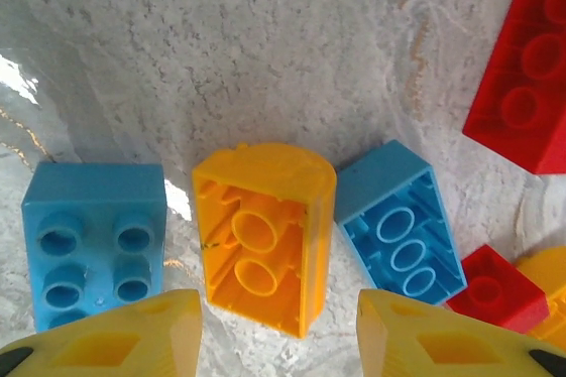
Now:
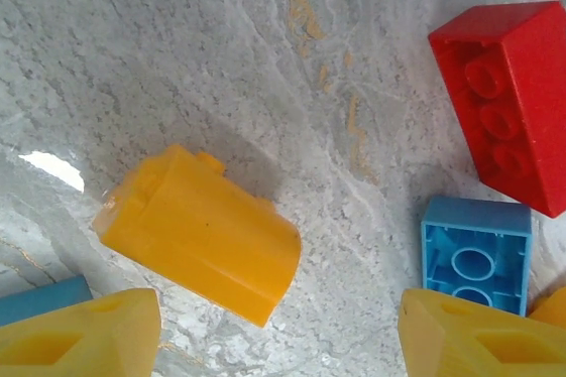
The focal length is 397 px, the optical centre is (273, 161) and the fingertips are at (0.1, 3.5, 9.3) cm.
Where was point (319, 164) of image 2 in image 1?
[373, 88]
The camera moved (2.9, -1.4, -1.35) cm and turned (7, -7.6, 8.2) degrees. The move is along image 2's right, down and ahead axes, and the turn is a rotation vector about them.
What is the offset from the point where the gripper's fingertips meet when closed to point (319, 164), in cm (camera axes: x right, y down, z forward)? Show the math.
In image 1: (373, 88)
Lens distortion: small
Corrected for the turn = (373, 88) rotated by (-7, 7.6, -8.2) degrees = (420, 118)
Parallax in x = 420 - 319 = 101 px
Pixels from centre = 420 - 273 = 147 px
Depth = (focal length * move right - pixels from centre * move ahead) / parallax = (397 * 2.9 - 147 * (-1.35)) / 101 = (1151.3 - (-198.45)) / 101 = 1349.75 / 101 = 13.4 cm
Right of the camera = (x - centre x) * depth / focal length = (319 - 273) * 13.4 / 397 = 1.6 cm
Down from the camera = (y - centre y) * depth / focal length = (164 - 161) * 13.4 / 397 = 0.1 cm
From the fingertips = (right, down, depth) - fingertips = (1.6, 0.1, 13.4) - (0.1, 3.5, 9.3) = (1.5, -3.4, 4.1) cm
Between the fingers? no
